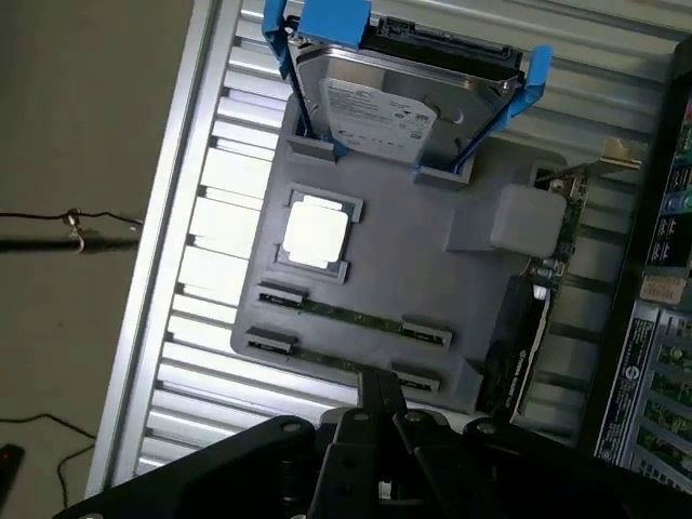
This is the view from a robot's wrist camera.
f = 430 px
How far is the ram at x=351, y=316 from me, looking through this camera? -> 325 millimeters
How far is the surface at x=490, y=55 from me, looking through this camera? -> 172 millimeters
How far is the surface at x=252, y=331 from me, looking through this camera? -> 315 millimeters
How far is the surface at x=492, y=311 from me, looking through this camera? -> 322 millimeters
